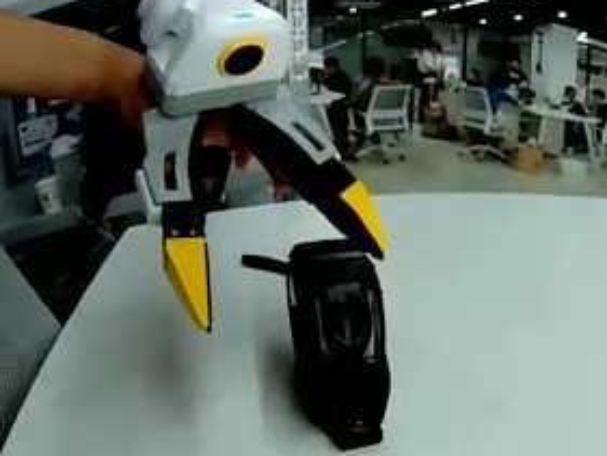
further back: the point at (549, 24) or the point at (407, 173) - The point at (549, 24)
depth of the point at (504, 234) - 19.5 inches
the point at (525, 29) distance to camera - 190.1 inches
the point at (251, 413) or the point at (31, 307) farther away - The point at (31, 307)
